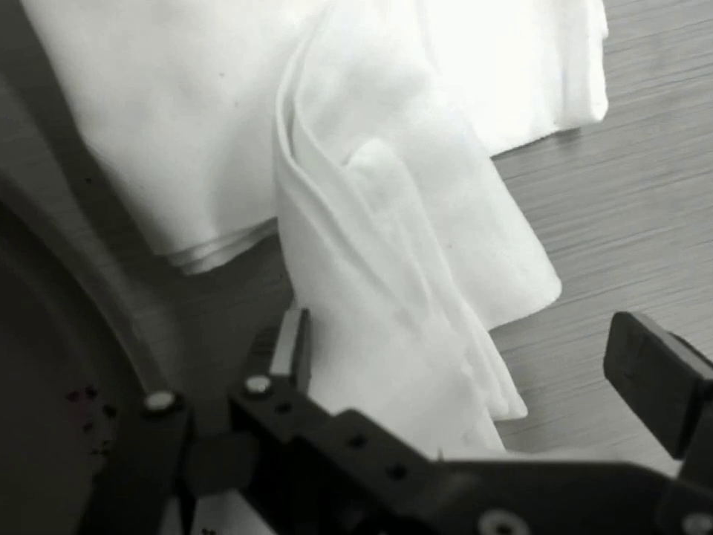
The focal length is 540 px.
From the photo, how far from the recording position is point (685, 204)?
9.85 inches

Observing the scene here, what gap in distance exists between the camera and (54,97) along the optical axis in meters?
0.20

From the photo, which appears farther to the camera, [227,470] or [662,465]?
[662,465]

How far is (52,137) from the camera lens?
0.664 feet

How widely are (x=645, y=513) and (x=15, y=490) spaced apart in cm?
24.1

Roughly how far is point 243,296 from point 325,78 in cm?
9.6

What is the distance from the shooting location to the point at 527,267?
0.23m

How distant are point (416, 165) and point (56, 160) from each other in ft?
0.44

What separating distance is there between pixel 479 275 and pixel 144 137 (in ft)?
0.45

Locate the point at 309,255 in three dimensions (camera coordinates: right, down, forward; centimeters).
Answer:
(-1.5, -0.4, 16.8)

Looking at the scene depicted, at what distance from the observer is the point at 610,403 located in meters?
0.27

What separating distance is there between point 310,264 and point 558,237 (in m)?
0.13

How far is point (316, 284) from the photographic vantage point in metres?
0.17

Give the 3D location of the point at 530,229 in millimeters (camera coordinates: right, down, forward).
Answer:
(71, -16, 223)

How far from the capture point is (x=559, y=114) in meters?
0.22

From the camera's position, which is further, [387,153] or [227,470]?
[387,153]

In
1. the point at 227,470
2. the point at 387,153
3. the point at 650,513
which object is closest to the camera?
the point at 650,513

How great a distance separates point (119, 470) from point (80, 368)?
15.0cm

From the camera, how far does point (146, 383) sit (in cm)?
16.8

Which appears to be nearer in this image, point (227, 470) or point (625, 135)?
point (227, 470)

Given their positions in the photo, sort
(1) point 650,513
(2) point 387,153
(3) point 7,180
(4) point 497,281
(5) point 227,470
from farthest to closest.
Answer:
(4) point 497,281, (2) point 387,153, (3) point 7,180, (5) point 227,470, (1) point 650,513

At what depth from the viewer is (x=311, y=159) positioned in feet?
0.56

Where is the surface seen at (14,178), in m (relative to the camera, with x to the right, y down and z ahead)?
(-0.128, -0.033, 0.204)
